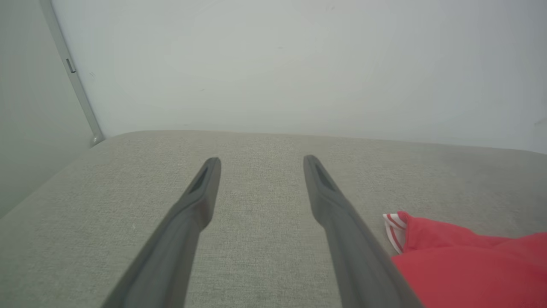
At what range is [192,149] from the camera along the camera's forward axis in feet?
1.276

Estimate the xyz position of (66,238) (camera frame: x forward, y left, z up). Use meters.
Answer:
(0.225, 0.232, -0.103)

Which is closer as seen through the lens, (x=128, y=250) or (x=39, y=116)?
(x=128, y=250)

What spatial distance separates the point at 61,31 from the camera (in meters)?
0.513

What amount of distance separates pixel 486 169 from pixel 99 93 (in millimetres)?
965

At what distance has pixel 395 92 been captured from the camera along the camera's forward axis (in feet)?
1.901

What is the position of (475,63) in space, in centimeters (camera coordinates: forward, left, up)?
(53.0, -54.2, 22.3)

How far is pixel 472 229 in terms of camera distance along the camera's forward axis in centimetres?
25.2

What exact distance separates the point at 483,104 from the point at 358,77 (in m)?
0.397

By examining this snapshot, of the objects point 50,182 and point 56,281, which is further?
point 50,182

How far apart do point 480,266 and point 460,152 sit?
0.337m

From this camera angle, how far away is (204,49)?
0.538m

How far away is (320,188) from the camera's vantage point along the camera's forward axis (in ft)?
0.270

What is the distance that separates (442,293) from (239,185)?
0.248 m

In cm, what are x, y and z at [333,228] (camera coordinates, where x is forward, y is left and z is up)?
(7.1, -2.1, -2.8)

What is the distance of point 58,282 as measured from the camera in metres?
0.184

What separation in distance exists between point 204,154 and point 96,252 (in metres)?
0.200

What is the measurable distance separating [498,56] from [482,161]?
13.60 inches

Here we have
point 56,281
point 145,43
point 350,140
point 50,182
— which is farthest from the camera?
point 145,43

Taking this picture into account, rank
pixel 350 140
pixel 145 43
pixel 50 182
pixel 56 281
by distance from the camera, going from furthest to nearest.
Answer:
pixel 145 43 > pixel 350 140 > pixel 50 182 > pixel 56 281

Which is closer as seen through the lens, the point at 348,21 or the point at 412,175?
the point at 412,175

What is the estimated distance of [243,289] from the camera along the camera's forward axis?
189mm

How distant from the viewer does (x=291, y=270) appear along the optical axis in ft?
0.674
